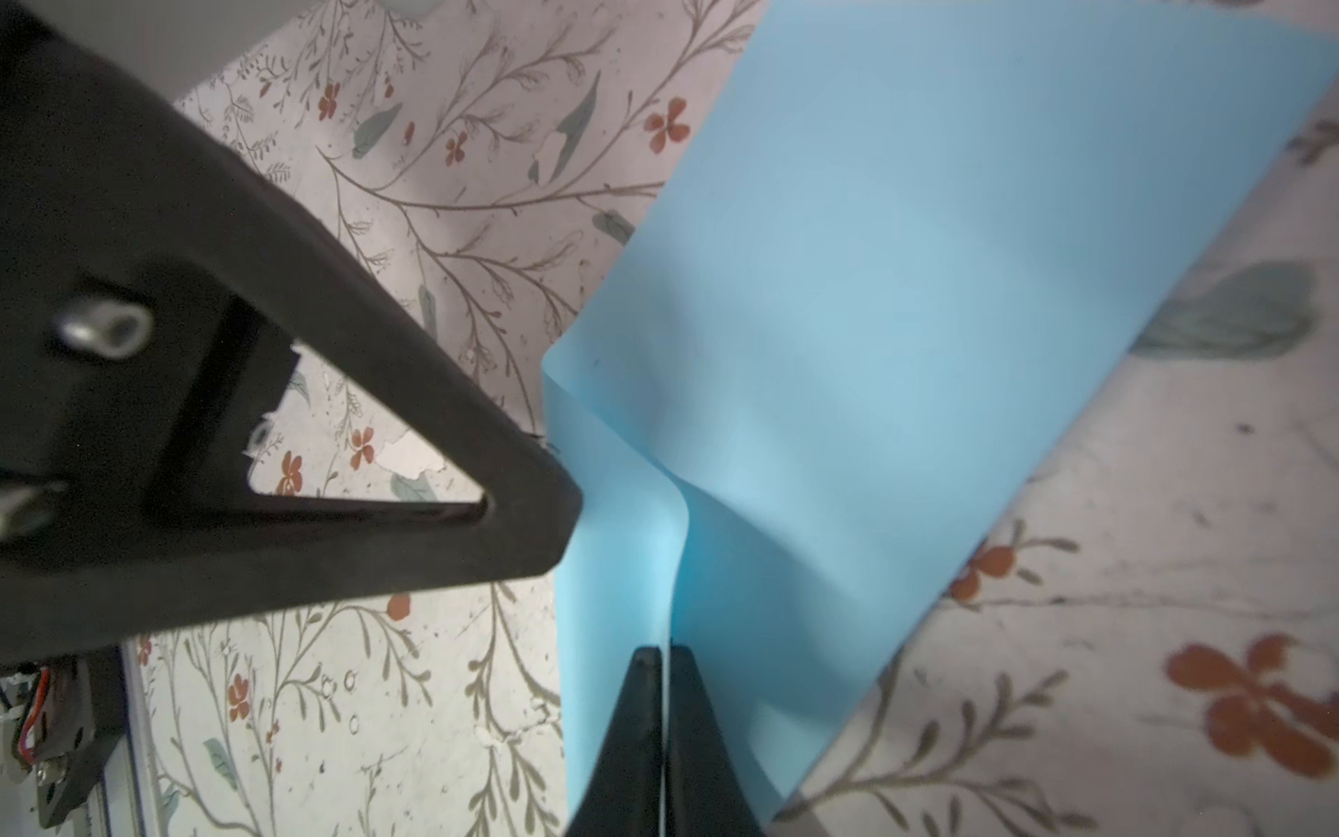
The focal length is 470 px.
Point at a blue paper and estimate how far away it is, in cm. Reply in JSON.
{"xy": [955, 184], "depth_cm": 8.7}
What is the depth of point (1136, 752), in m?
0.067
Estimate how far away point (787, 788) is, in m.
0.086
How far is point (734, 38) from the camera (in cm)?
11.7
